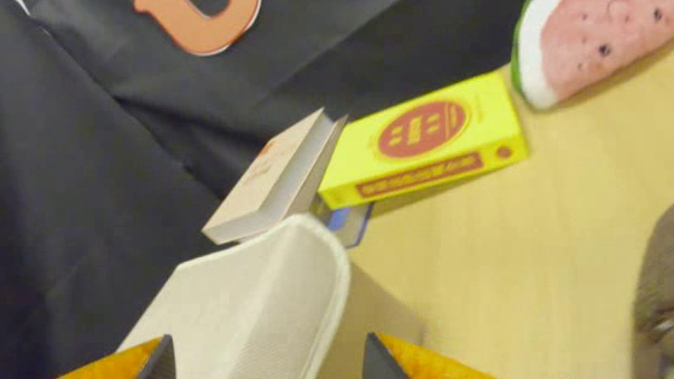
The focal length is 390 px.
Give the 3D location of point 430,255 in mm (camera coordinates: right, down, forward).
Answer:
(100, 80, 400)

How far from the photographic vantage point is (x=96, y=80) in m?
0.961

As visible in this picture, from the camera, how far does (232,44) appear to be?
2.683 ft

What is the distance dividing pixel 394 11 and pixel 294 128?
1.100 feet

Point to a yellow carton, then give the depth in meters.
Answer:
[425,141], 0.476 meters

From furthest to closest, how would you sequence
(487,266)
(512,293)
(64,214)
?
(64,214), (487,266), (512,293)

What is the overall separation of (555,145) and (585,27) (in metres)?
0.165

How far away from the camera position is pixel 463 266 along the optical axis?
356 mm

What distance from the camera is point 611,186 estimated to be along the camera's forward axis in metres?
0.291

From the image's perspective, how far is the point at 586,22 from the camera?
33.8 centimetres

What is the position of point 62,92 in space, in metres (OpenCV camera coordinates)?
(-0.798, -0.322, 0.901)

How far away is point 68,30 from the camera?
0.885m

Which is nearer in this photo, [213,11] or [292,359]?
[292,359]

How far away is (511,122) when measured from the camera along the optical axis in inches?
16.25

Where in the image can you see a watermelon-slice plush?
(600,21)

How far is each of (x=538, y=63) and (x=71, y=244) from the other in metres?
1.098

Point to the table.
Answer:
(546, 256)

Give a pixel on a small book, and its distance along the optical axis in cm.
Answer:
[274,176], 54.4 cm

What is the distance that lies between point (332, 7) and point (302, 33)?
0.095m

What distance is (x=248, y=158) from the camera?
1.022 m

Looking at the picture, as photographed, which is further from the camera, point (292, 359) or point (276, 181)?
point (276, 181)
